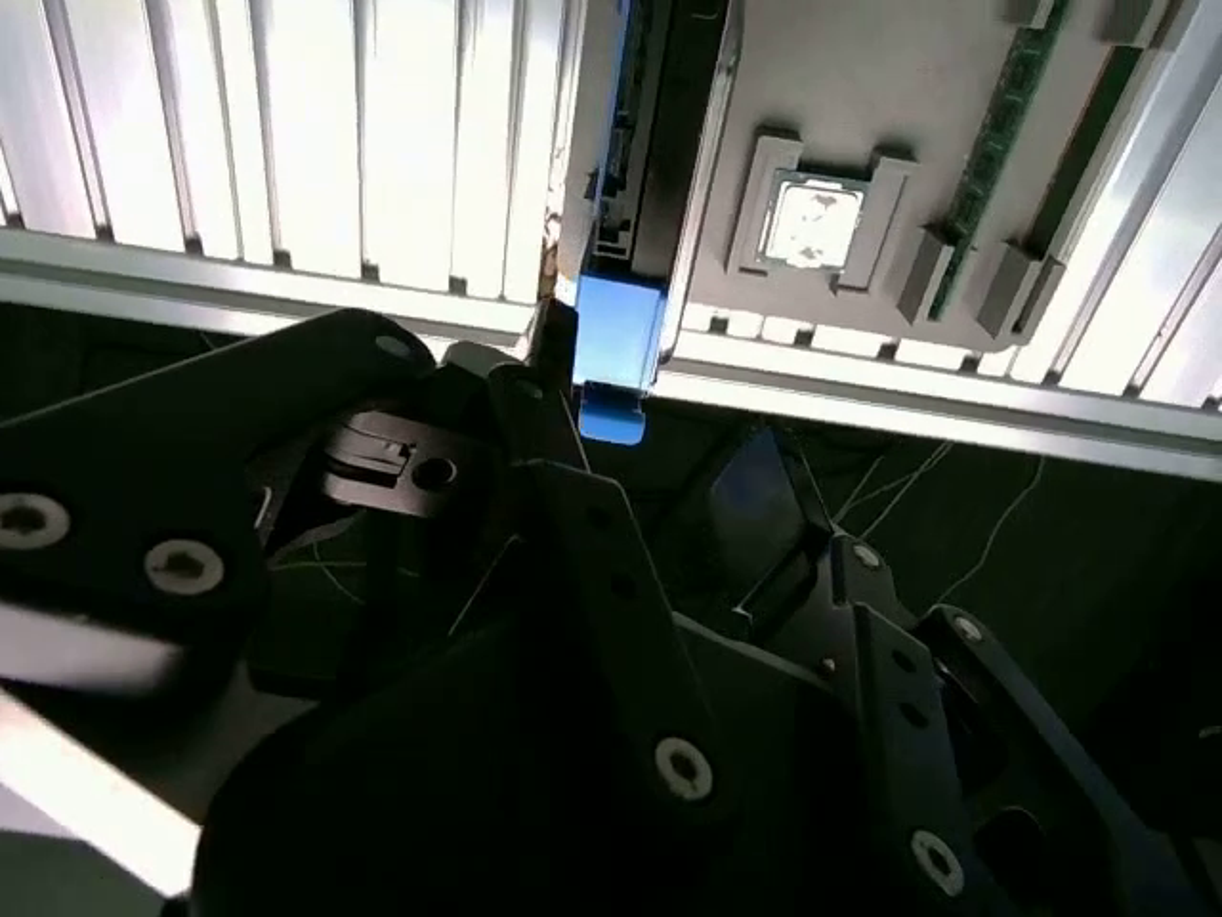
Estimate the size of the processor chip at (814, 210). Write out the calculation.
Real size ≈ 3.6 cm
Opposite edges: (799, 268), (823, 177)
Apparent size = sqrt((823 - 799)^2 + (268 - 177)^2) = 94 px
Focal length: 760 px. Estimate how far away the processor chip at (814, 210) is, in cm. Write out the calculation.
Distance from the camera = focal length * real size / apparent size = 760 * 3.6 / 94 = 29.1 cm
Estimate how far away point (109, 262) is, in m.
0.342
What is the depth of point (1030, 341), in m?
0.311
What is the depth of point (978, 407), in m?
0.368
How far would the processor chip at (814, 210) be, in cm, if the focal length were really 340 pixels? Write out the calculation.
Distance from the camera = focal length * real size / apparent size = 340 * 3.6 / 94 = 13.0 cm
